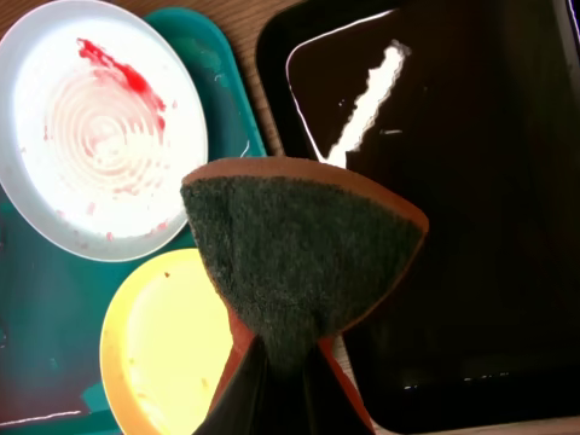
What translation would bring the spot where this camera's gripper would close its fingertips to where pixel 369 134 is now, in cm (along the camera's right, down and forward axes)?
(5.4, -8.9, 16.5)

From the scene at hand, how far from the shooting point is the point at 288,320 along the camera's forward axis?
0.086 metres

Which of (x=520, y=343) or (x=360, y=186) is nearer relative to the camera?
(x=360, y=186)

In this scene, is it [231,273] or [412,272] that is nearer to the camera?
[231,273]

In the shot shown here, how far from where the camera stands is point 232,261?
90mm

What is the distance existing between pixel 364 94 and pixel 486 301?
0.517ft

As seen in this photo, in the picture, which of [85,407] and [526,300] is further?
[85,407]

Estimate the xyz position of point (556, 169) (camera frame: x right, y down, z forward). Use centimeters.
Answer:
(16.1, -2.9, 23.8)

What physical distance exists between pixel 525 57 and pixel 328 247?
22.0cm

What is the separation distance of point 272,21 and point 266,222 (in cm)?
18.0

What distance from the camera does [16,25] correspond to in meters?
0.268

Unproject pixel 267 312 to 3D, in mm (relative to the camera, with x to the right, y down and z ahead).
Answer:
(-5, 21, 87)

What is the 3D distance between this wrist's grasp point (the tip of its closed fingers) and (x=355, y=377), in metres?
0.209

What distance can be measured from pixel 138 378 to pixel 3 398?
0.574ft

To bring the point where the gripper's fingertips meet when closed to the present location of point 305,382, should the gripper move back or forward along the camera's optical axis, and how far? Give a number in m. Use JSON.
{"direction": "back", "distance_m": 0.020}

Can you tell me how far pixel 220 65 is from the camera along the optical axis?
276 millimetres

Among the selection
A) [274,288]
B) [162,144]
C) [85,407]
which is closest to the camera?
[274,288]

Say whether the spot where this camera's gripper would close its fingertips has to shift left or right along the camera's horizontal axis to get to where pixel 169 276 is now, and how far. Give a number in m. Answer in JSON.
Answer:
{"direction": "left", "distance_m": 0.092}

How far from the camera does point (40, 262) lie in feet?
1.127

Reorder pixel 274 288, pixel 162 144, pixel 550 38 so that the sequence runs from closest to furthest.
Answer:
pixel 274 288 → pixel 550 38 → pixel 162 144

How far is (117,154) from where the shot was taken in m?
0.299

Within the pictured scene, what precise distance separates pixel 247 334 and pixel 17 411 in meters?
0.423

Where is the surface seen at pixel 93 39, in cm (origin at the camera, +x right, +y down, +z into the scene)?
(-14.0, -12.7, 27.4)

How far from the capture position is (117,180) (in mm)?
304

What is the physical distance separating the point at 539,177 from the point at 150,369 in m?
0.318

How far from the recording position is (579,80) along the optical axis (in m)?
0.227

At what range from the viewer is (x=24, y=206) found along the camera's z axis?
1.013ft
